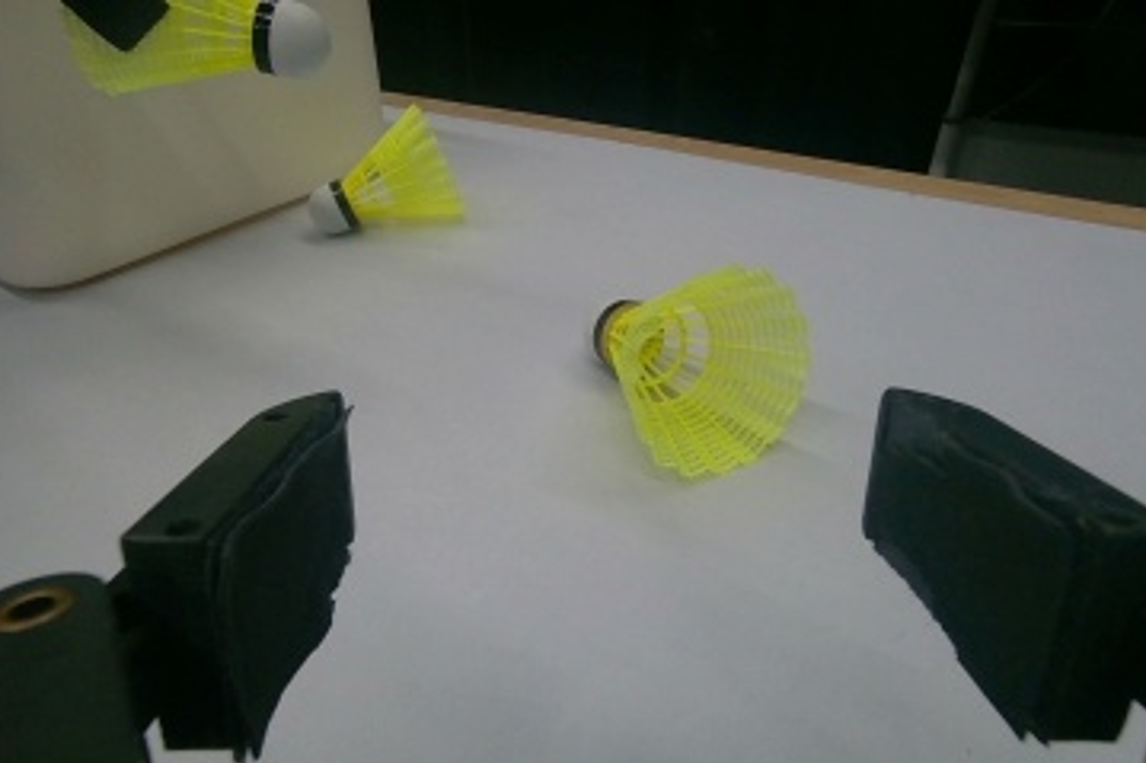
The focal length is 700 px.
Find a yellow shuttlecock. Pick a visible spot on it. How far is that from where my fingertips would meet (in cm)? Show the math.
Where the fingertips would meet: pixel (606, 423), depth ≈ 11.2 cm
Yellow shuttlecock: pixel (703, 352), depth ≈ 25.6 cm
Forward = object depth − fingertip depth = 25.6 − 11.2 = 14.4 cm
Right of the fingertips ≈ 4.7 cm
Down from the fingertips ≈ -1.8 cm
Total distance = √(forward² + right² + down²) = √(14.4² + 4.7² + (-1.8)²) = 15.3 cm
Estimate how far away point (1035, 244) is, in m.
0.344
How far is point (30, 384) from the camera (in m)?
0.273
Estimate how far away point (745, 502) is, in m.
0.207
